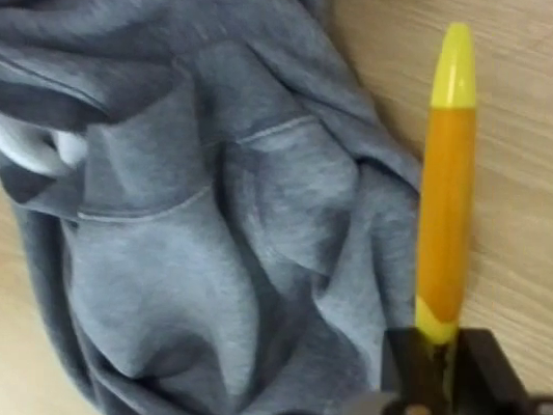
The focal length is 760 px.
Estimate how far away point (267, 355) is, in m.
0.43
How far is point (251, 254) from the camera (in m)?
0.38
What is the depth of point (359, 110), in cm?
35.2
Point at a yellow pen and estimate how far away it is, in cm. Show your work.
Pixel: (451, 134)
Edges: (421, 191), (472, 194)
Apparent size = √((472 - 421)² + (194 - 191)²) = 51 px
True size ≈ 1.1 cm
Depth = focal length × true size / apparent size = 760 × 1.1 / 51 = 16.4 cm
